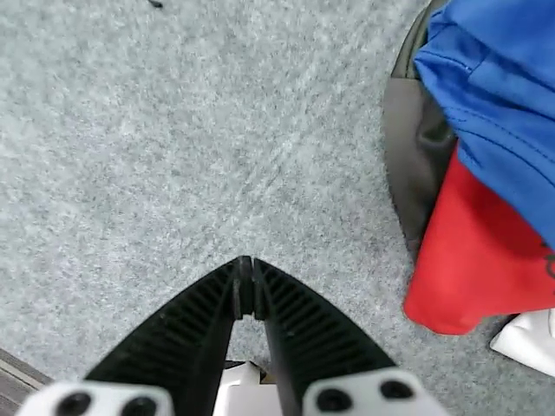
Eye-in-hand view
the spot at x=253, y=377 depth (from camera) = 0.23 meters
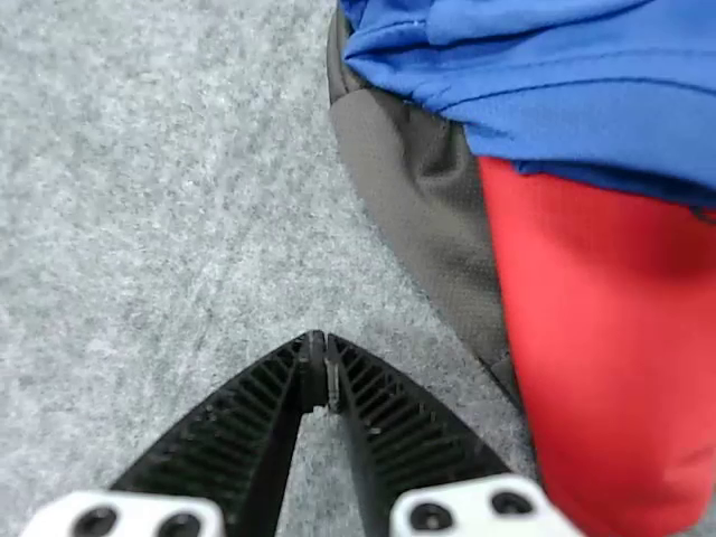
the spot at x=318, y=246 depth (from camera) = 0.15 meters
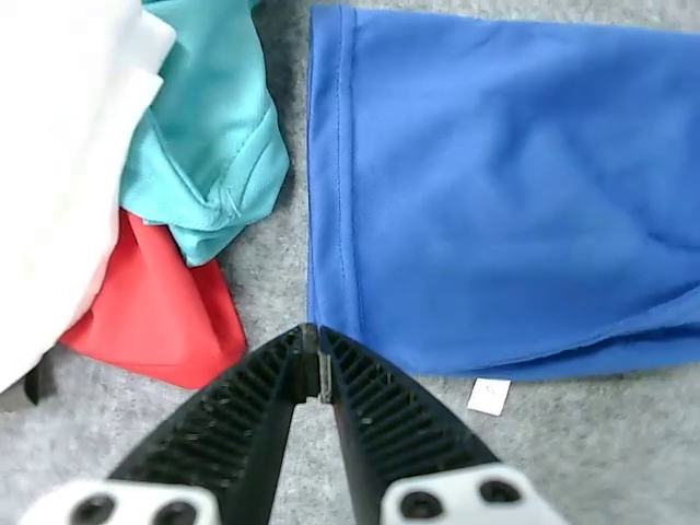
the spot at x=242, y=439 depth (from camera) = 0.09 meters
